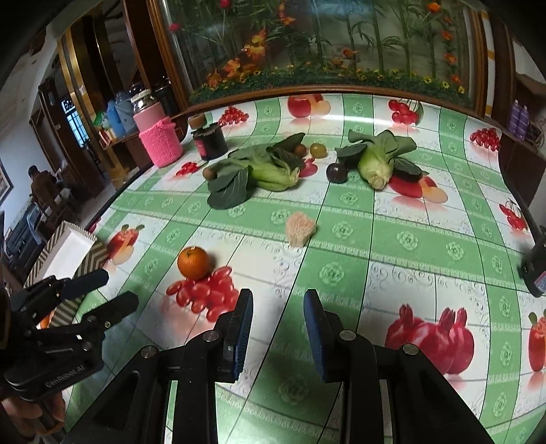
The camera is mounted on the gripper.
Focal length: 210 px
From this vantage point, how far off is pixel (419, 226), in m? Its depth is about 0.185 metres.
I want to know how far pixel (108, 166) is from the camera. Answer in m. Looks like 1.625 metres.
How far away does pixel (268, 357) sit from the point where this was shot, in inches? Looks like 5.4 inches.
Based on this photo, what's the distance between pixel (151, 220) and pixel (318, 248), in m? The distance is about 0.249 metres.
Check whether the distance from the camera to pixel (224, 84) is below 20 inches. no
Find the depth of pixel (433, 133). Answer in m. Close to 0.270 metres.
